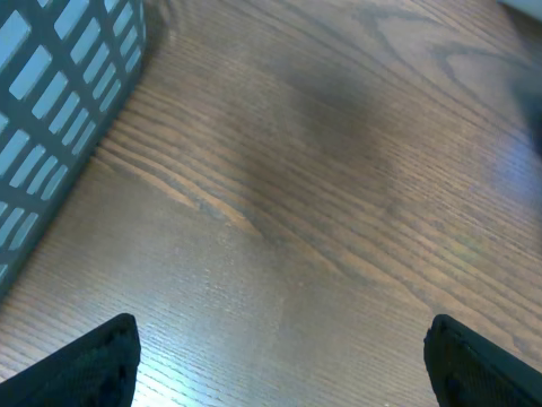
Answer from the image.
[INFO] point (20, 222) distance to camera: 9.0 inches
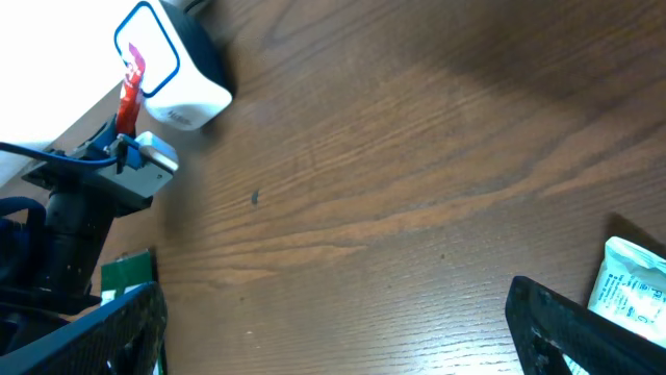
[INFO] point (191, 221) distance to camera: 16.6 inches
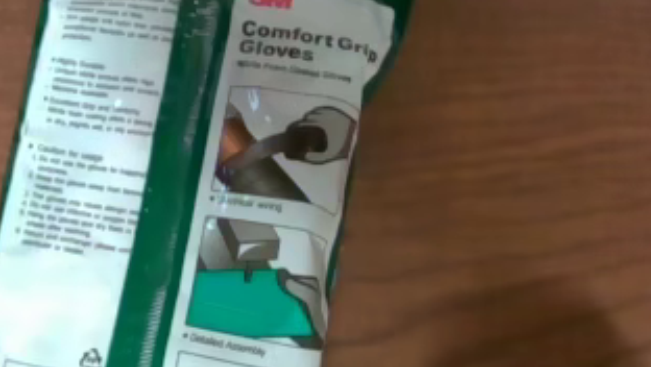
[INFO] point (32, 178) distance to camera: 9.3 inches
